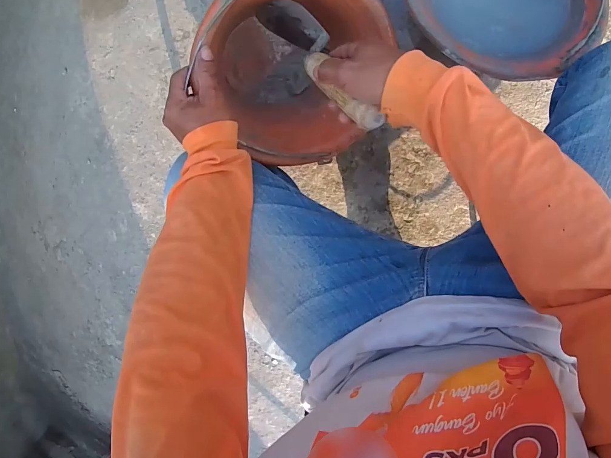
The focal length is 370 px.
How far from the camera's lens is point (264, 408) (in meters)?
0.901

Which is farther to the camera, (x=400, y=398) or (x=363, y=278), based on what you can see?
(x=363, y=278)

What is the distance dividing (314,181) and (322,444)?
0.476m

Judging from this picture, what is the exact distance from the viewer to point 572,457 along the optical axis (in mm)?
128

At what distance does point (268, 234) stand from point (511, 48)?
38.4cm

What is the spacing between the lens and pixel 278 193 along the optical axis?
41.0cm

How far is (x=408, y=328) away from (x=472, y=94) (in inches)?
7.84

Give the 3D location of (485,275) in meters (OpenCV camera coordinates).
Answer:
(0.161, 0.041, 0.304)

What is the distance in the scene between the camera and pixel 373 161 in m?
0.591

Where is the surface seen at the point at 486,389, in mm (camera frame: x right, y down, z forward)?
(112, 102, 200)

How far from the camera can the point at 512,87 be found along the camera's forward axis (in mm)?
479

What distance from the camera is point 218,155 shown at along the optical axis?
0.353 meters

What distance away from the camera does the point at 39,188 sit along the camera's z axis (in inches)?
33.72

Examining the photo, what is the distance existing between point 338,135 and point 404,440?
0.380 meters

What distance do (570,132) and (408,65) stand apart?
15.6 centimetres

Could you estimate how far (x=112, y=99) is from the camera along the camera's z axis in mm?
699

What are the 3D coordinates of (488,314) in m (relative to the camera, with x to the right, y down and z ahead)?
(0.149, 0.071, 0.274)

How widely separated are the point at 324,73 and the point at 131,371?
0.964ft

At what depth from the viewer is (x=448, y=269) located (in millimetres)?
330
